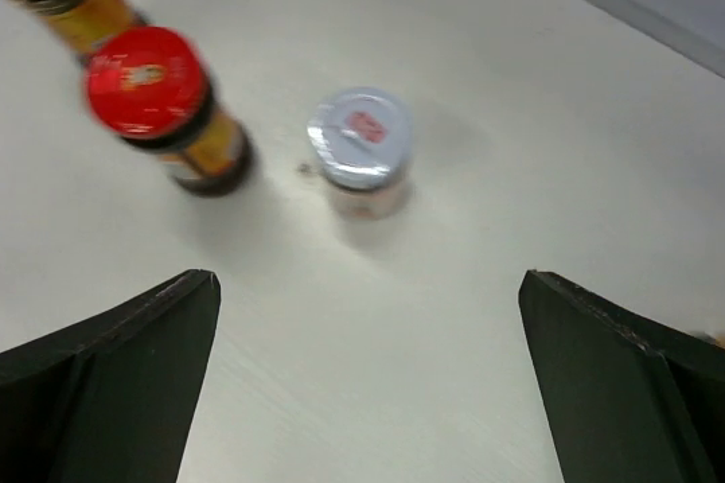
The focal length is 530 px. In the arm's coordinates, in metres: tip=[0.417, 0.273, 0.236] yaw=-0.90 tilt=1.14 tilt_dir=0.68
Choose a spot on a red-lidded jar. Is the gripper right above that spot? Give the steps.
Red-lidded jar: pixel (151, 92)
Spot straight below the gripper: (377, 331)
Gap right in the picture ≈ -0.119 m
Gap up in the picture ≈ 0.117 m
Picture right, in the arm's axes = (cos(yaw), sin(yaw)) = (cos(-0.90), sin(-0.90)) = (0.622, -0.783)
Picture up, in the arm's axes = (-sin(yaw), cos(yaw)) = (0.783, 0.622)
Move = gap right · picture right + gap up · picture up = -0.119 · (0.622, -0.783) + 0.117 · (0.783, 0.622) = (0.018, 0.166) m
New position = tip + move = (0.417, 0.273) + (0.018, 0.166) = (0.435, 0.439) m
Length of the move = √(0.018² + 0.166²) = 0.167 m
Lined up (within 0.02 m)? 0.167 ≥ 0.02, so no
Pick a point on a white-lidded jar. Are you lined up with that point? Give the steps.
White-lidded jar: pixel (361, 129)
Spot straight below the gripper: (377, 331)
Gap right in the picture ≈ -0.008 m
Gap up in the picture ≈ 0.111 m
Picture right, in the arm's axes = (cos(yaw), sin(yaw)) = (cos(-0.90), sin(-0.90)) = (0.622, -0.783)
Picture up, in the arm's axes = (-sin(yaw), cos(yaw)) = (0.783, 0.622)
Move = gap right · picture right + gap up · picture up = -0.008 · (0.622, -0.783) + 0.111 · (0.783, 0.622) = (0.082, 0.075) m
New position = tip + move = (0.417, 0.273) + (0.082, 0.075) = (0.499, 0.348) m
Length of the move = √(0.082² + 0.075²) = 0.111 m
Lined up (within 0.02 m)? 0.111 ≥ 0.02, so no
